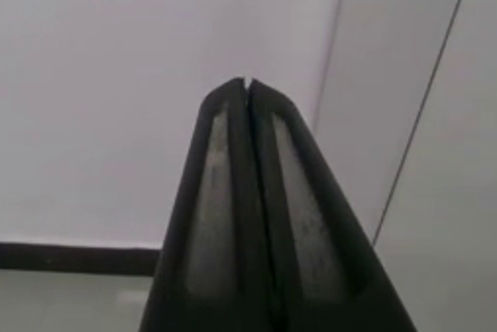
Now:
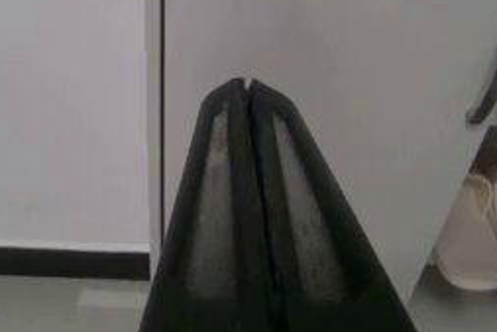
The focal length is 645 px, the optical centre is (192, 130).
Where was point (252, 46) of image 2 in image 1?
out of view
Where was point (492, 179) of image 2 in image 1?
out of view
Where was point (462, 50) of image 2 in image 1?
out of view
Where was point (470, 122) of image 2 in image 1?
out of view
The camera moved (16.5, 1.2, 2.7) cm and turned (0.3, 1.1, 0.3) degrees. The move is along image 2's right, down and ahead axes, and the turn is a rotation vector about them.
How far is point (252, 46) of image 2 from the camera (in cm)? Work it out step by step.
Match in image 1: out of view, so can't triangulate
Estimated depth ≈ 38.1 cm
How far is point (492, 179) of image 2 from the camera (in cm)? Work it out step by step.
Match in image 1: out of view, so can't triangulate
Estimated depth ≈ 67.5 cm
